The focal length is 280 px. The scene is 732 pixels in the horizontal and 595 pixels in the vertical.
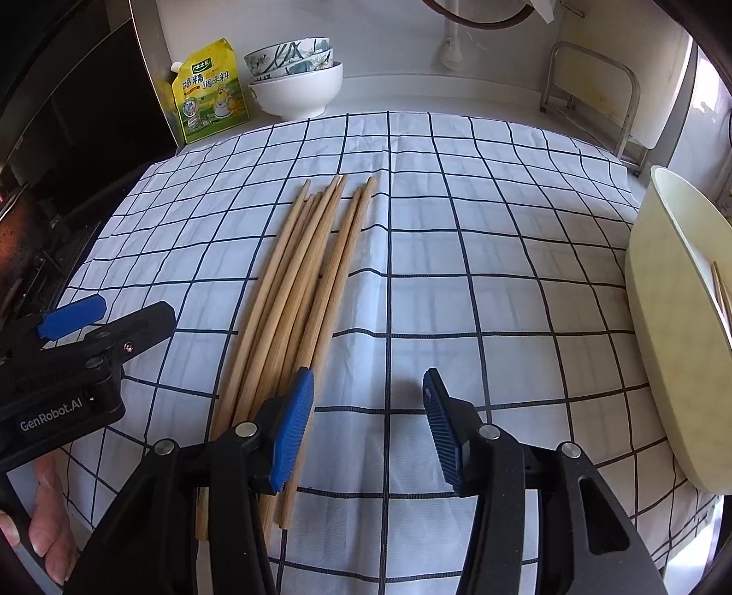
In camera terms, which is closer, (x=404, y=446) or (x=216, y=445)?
(x=216, y=445)

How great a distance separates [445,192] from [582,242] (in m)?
0.119

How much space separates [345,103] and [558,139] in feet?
1.034

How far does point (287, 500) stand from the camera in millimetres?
93

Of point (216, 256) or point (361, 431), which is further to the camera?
point (216, 256)

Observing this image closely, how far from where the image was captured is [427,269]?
0.537ft

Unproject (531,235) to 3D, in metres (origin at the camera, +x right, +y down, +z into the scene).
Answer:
(0.119, -0.046, 0.177)

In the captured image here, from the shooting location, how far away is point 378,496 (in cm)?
9.6

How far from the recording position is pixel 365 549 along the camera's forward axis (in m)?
0.081

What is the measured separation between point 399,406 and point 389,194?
0.156 meters

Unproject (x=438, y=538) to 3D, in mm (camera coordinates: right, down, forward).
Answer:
(30, 98, 82)

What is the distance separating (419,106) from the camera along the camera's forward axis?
0.351m

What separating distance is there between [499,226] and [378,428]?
6.16 inches

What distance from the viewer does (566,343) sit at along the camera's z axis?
0.128m

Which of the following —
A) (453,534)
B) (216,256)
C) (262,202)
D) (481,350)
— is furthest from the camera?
(262,202)

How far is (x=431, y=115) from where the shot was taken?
0.876 ft

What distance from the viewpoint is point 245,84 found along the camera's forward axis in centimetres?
34.0

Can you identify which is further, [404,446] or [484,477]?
[404,446]

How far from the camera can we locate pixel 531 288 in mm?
149

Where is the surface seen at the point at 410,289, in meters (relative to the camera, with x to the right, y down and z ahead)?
(0.025, -0.005, 0.157)

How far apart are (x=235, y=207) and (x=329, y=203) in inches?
3.66

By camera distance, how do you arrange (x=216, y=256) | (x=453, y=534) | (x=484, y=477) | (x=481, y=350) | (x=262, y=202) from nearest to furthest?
1. (x=484, y=477)
2. (x=453, y=534)
3. (x=481, y=350)
4. (x=216, y=256)
5. (x=262, y=202)
